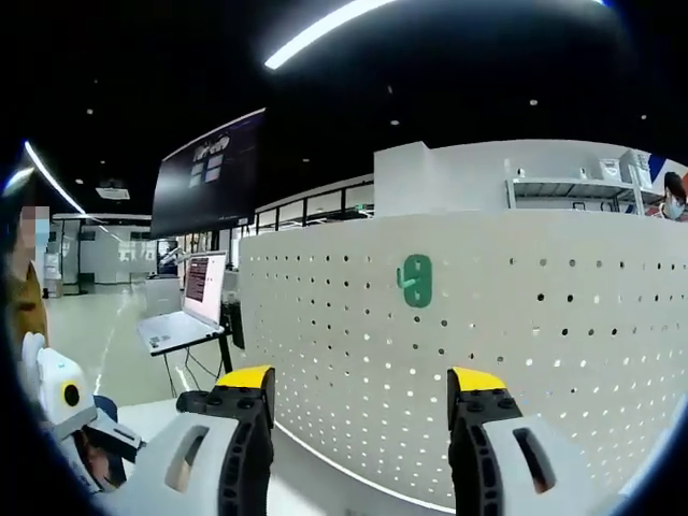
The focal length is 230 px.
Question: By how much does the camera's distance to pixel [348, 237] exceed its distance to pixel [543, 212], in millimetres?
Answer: 108

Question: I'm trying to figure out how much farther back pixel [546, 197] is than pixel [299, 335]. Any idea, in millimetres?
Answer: 1442

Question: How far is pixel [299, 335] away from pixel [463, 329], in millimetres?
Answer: 207

